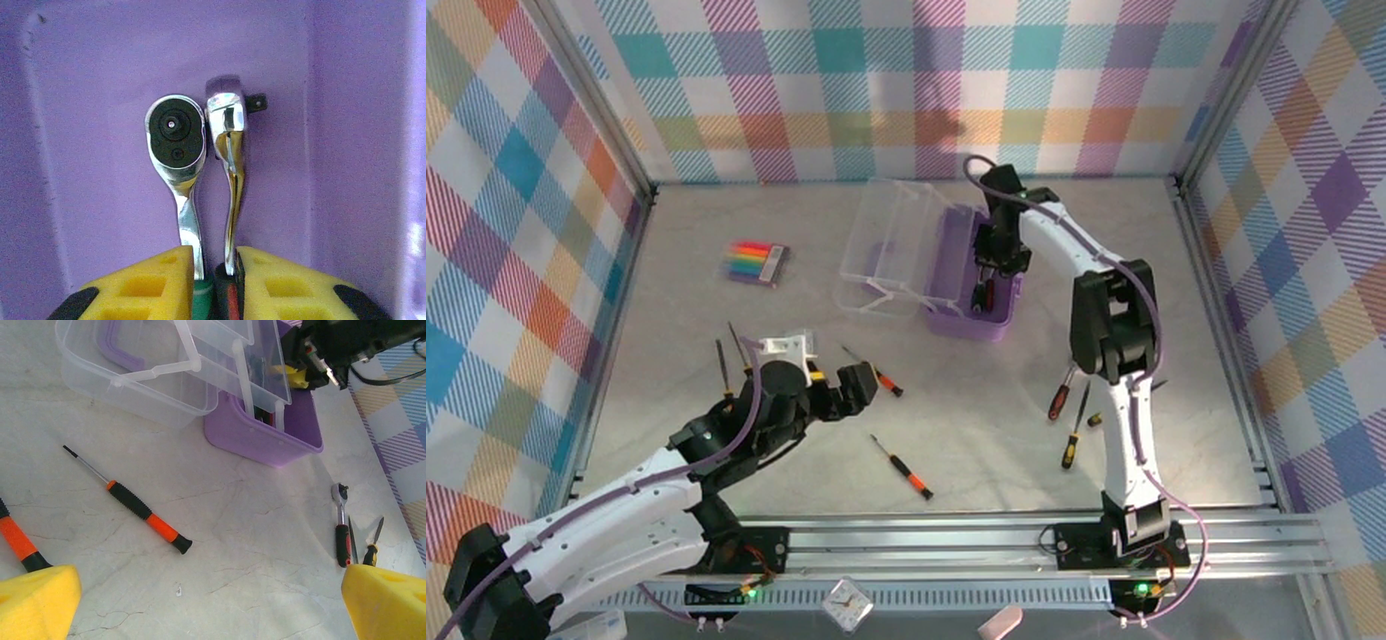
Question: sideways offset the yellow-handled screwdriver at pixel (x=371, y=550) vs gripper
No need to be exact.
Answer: right 11 inches

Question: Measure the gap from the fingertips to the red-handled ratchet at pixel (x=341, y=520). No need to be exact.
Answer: 16 inches

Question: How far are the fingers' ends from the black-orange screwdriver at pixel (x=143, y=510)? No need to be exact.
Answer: 6 inches

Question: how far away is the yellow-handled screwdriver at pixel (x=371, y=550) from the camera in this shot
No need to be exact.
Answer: 17 inches

